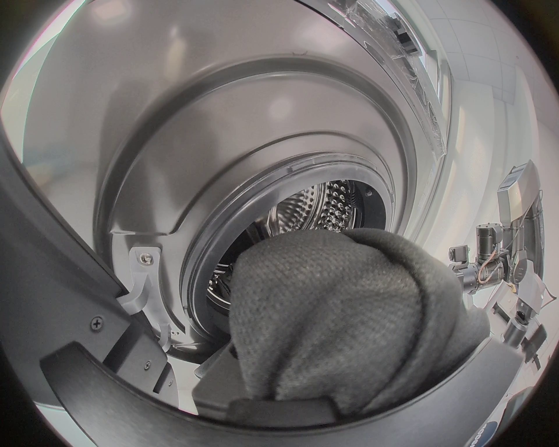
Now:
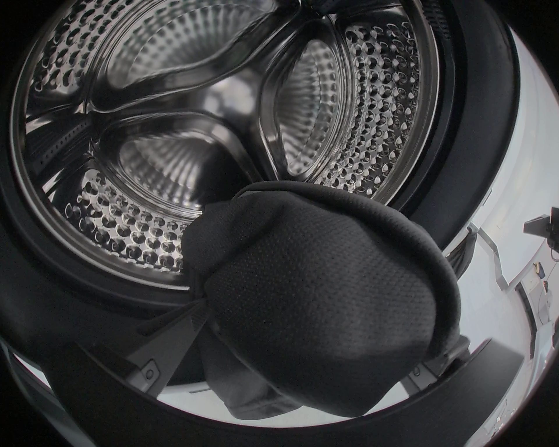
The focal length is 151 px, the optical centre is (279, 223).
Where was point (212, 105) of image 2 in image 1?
hidden
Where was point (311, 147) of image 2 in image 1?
[296, 227]
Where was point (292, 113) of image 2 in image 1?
[286, 211]
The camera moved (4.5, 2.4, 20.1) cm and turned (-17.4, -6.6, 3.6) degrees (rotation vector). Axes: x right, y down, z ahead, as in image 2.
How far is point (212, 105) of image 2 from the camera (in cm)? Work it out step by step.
In image 1: hidden, so can't triangulate
Depth by eye ≈ 18.5 cm
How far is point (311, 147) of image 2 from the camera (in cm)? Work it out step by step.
In image 1: (296, 227)
Lens distortion: too large to triangulate
Depth by eye ≈ 33.0 cm
